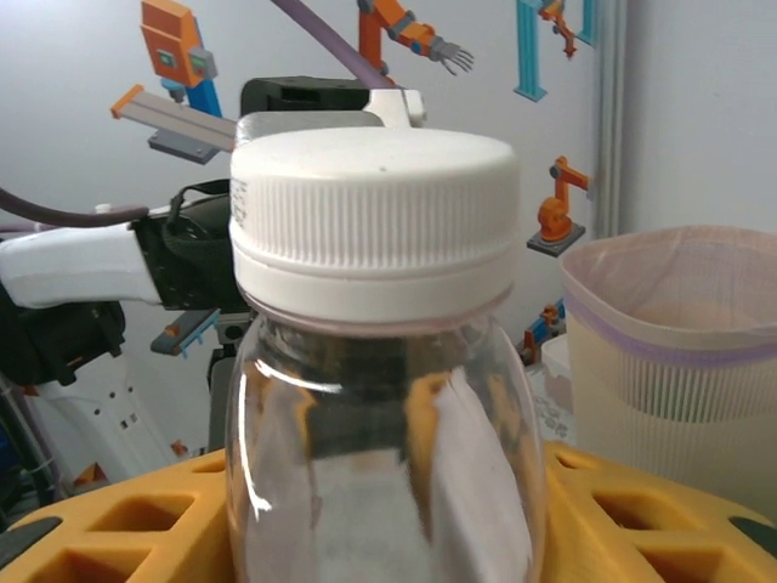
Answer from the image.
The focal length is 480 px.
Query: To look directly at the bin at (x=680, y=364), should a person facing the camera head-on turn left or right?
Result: left
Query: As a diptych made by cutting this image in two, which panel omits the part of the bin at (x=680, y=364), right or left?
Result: left
